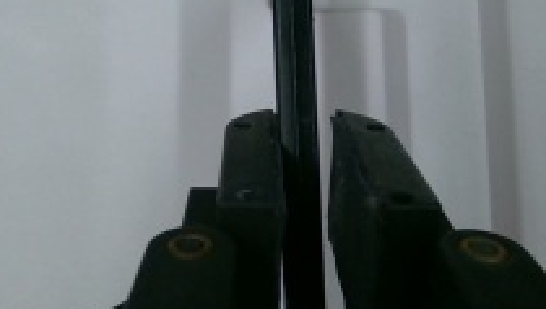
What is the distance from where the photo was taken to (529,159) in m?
0.139

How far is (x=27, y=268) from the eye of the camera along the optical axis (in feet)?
0.453

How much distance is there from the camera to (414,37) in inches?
5.61

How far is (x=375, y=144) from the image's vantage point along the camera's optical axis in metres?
0.093

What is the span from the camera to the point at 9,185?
13.7cm

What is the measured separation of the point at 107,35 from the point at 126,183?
39 millimetres

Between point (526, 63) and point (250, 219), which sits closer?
point (250, 219)

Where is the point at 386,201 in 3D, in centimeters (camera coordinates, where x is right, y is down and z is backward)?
(1.5, 0.6, -7.6)

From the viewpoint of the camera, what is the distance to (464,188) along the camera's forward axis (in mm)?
141

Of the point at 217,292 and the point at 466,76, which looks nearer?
the point at 217,292

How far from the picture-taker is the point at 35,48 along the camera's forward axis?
14.0cm

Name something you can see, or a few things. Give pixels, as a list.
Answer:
- black handle (289, 37)

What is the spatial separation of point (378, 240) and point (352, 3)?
85mm

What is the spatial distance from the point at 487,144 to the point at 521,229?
0.86 inches

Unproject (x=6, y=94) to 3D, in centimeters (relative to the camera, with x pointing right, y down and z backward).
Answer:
(-6.7, -1.5, -13.7)

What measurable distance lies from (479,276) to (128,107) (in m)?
0.100

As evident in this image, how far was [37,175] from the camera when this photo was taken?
0.139 metres
